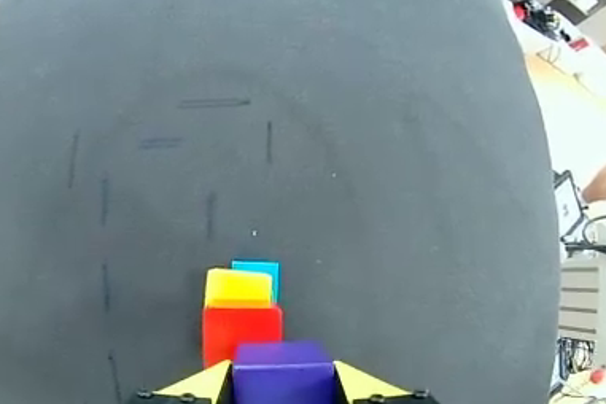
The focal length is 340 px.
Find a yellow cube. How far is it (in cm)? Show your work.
Pixel: (228, 287)
Edge pixels: (205, 287), (271, 287)
Size in pixels = 271 - 205 = 66 px
Physical size ≈ 3.1 cm
Depth = focal length · physical size / size in pixels = 340 · 3.1 / 66 = 16.0 cm
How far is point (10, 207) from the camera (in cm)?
21.7
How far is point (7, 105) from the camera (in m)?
0.220
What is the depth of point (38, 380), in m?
0.210
